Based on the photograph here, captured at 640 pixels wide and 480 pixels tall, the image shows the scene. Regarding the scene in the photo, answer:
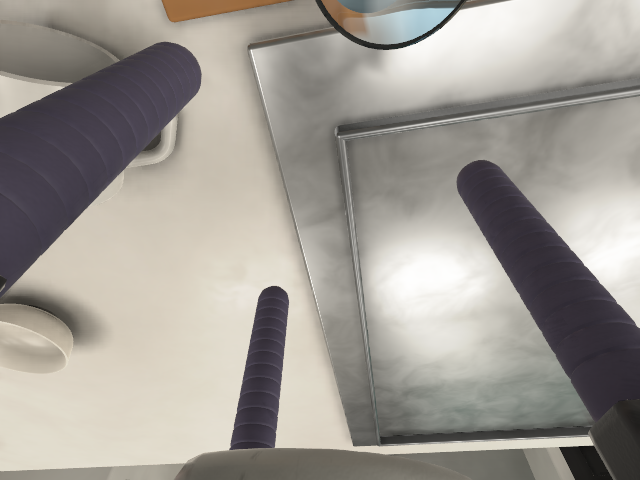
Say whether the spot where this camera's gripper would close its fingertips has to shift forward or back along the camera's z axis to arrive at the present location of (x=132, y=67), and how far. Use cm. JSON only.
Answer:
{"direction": "back", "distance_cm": 6.5}

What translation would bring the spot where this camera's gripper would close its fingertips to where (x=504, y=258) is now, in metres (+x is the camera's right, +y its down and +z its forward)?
(0.057, 0.025, -0.046)

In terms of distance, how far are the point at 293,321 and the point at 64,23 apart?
1.172 feet

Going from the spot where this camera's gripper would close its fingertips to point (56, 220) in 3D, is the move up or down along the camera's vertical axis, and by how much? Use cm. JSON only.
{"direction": "down", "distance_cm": 1.7}

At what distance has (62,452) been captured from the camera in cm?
76.4

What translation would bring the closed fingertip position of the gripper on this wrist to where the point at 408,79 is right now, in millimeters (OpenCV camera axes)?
(65, -93, 85)

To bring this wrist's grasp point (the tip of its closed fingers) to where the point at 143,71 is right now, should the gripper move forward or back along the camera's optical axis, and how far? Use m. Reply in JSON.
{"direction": "back", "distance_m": 0.065}

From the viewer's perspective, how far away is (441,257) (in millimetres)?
333

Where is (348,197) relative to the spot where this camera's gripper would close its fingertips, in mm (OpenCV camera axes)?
(27, -16, 127)

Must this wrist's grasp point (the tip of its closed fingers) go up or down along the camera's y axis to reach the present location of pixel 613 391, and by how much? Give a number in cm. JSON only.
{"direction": "down", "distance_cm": 4.8}

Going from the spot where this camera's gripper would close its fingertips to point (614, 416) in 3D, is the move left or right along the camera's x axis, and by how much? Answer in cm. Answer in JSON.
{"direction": "right", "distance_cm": 5.6}

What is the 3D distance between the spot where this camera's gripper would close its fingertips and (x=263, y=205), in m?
0.18

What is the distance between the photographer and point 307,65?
22.0cm

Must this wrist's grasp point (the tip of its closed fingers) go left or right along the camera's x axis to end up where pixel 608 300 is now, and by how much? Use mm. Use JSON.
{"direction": "right", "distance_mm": 68}

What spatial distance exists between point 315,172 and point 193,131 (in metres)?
0.10

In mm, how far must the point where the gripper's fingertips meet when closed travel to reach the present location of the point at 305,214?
160

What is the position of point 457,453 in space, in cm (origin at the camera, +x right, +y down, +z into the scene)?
(119.4, 185.4, 277.4)

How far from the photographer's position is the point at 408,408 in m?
0.56

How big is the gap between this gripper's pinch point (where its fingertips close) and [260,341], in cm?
7.1

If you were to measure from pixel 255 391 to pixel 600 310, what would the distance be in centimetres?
11.6
